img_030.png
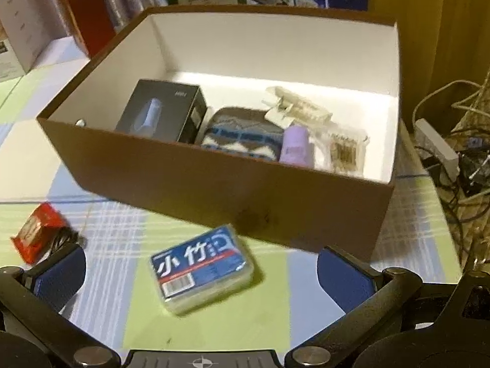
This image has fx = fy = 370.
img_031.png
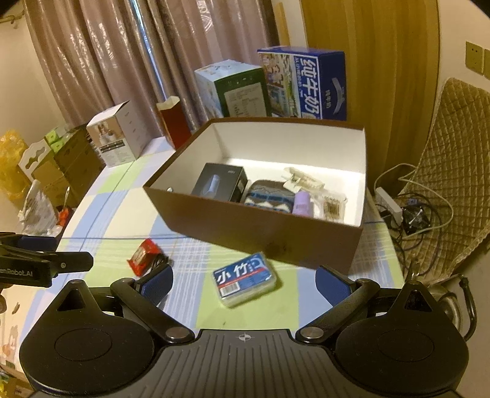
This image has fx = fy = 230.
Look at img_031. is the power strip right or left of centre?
right
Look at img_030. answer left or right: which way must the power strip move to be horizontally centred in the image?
left
